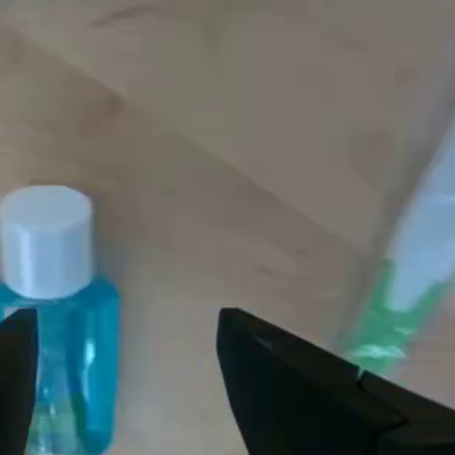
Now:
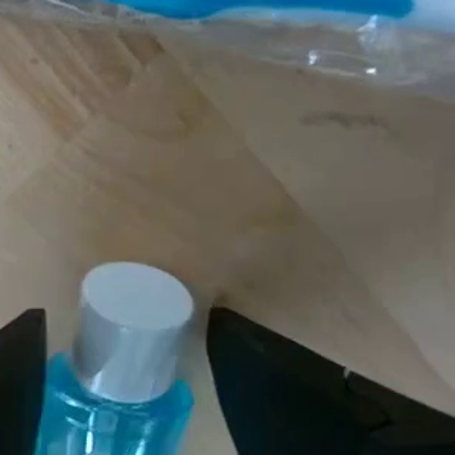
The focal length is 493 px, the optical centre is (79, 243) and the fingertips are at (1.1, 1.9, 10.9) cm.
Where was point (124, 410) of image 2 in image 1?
[59, 304]
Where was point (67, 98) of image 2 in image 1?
out of view
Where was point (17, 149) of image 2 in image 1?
out of view
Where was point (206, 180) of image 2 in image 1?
[43, 99]
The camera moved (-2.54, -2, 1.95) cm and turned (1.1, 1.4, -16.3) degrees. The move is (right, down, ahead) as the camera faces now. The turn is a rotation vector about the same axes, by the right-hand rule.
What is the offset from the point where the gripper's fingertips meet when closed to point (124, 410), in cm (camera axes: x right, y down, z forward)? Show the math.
Match in image 1: (59, 304)
Lens distortion: small
Without the rotation = (59, 304) rotated by (-1.1, -1.4, 16.3) degrees = (29, 304)
Disparity in y = 304 − 410 = -106 px
Pixels from centre = 304 − 243 = 61 px
Depth = (focal length × move down − pixels from centre × move ahead) ÷ disparity = (493 × (-2) − 61 × 1.95) ÷ (-106) = (-986 − 118.95) ÷ (-106) = -1104.95 ÷ (-106) = 10.4 cm
Right of the camera = (x − centre x) × depth ÷ focal length = (124 − 79) × 10.4 ÷ 493 = 0.9 cm
Down from the camera = (y − centre y) × depth ÷ focal length = (410 − 243) × 10.4 ÷ 493 = 3.5 cm
Offset = (right, down, depth) − fingertips = (0.9, 3.5, 10.4) − (1.1, 1.9, 10.9) = (-0.2, 1.6, -0.5) cm
Would closing now pinch that exact spot? maybe
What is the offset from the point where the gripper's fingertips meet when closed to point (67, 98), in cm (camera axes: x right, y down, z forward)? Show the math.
Match in image 1: out of view, so can't triangulate
Depth by eye ≈ 9.4 cm
Right of the camera = (x − centre x) × depth ÷ focal length = (67 − 79) × 9.4 ÷ 493 = -0.2 cm
Down from the camera = (y − centre y) × depth ÷ focal length = (98 − 243) × 9.4 ÷ 493 = -2.8 cm
Offset = (right, down, depth) − fingertips = (-0.2, -2.8, 9.4) − (1.1, 1.9, 10.9) = (-1.3, -4.7, -1.5) cm
Would closing now pinch that exact spot? no
